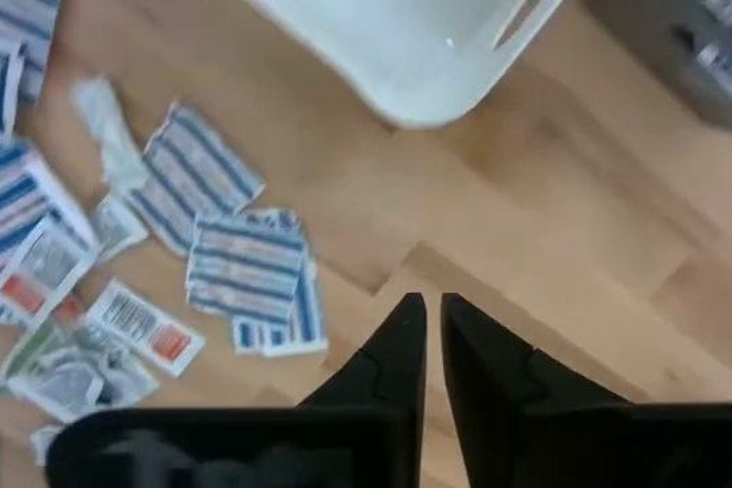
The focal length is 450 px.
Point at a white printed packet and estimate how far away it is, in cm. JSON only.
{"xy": [124, 313], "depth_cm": 25.6}
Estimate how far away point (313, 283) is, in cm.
25.3
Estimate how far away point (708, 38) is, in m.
0.19
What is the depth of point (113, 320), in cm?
25.8
